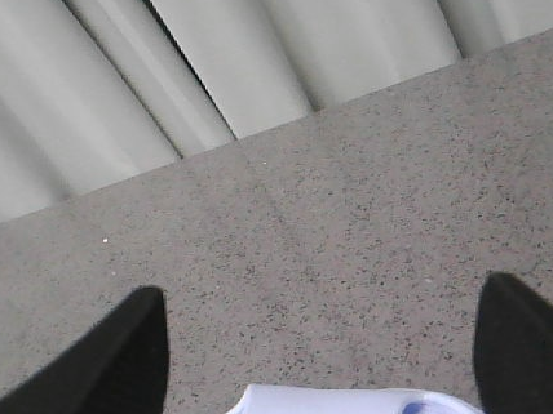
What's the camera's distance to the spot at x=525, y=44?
Close to 22.9 inches.

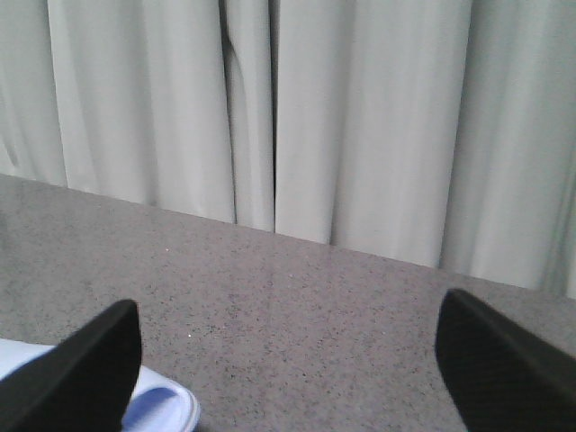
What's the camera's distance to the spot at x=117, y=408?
Close to 3.8 inches.

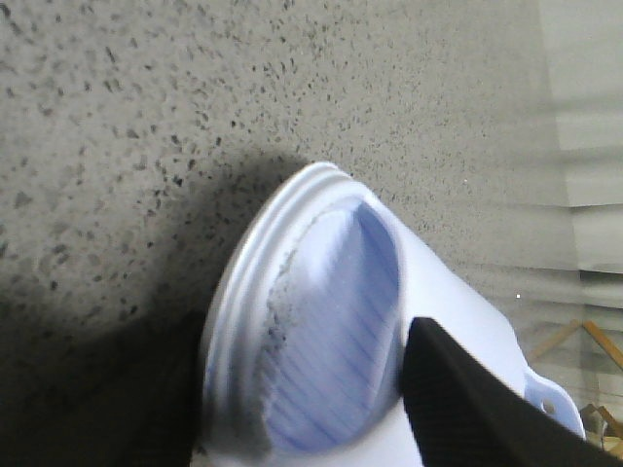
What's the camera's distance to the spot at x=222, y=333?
Close to 4.1 inches.

